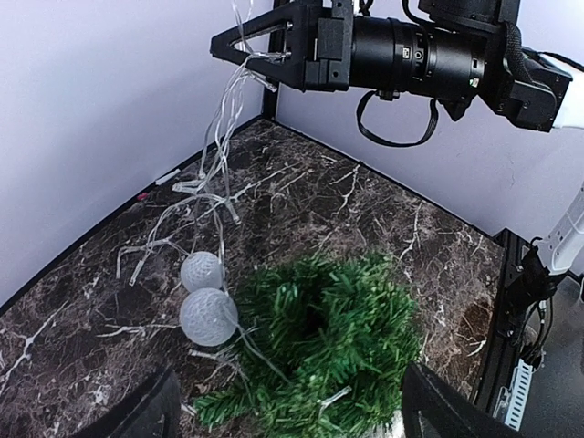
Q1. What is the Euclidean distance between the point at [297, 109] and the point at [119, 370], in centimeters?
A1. 75.2 cm

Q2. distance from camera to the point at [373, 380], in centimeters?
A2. 18.5 cm

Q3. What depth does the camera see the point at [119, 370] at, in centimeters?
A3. 36.9 cm

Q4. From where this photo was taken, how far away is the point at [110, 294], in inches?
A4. 17.5 in

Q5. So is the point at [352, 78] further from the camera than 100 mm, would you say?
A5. yes

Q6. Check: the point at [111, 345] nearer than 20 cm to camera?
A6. no

